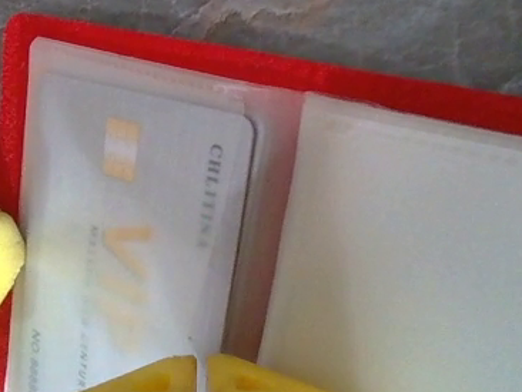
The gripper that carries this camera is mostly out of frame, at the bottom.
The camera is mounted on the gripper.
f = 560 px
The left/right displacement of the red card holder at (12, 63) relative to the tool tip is 4.3 centimetres left.
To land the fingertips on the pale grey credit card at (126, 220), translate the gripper 1.5 centimetres left, 1.8 centimetres up and 2.3 centimetres forward.
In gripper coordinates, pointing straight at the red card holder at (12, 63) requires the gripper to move up.
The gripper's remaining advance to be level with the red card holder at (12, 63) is 5.5 centimetres.
